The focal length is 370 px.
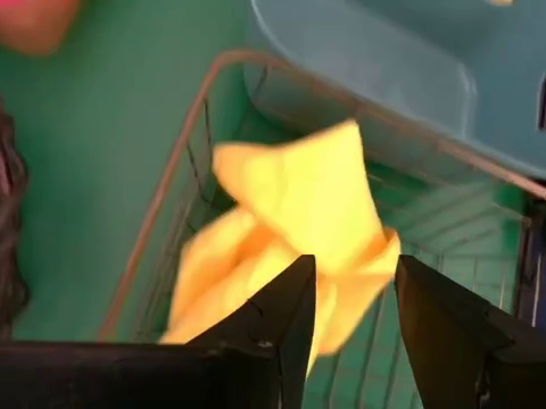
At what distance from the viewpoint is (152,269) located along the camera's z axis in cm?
28.4

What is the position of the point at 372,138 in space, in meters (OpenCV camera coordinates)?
(0.072, -0.048, 0.261)

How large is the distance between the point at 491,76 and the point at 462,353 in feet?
1.36

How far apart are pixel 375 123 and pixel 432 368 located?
18.6 centimetres

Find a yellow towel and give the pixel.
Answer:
[284, 216]

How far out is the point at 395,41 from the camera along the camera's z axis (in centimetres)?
37.2

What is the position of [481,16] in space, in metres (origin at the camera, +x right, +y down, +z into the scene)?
(0.201, -0.182, 0.336)

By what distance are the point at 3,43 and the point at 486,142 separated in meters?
0.42

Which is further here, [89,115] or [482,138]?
[482,138]

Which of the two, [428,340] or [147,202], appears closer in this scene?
[428,340]

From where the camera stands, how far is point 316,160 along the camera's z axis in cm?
20.7

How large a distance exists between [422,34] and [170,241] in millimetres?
323

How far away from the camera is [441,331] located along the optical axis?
6.8 centimetres

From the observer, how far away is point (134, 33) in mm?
309

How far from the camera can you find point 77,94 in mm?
292

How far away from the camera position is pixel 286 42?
339mm

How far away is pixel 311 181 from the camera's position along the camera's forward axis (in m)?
0.21

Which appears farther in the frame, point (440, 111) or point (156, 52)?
point (440, 111)
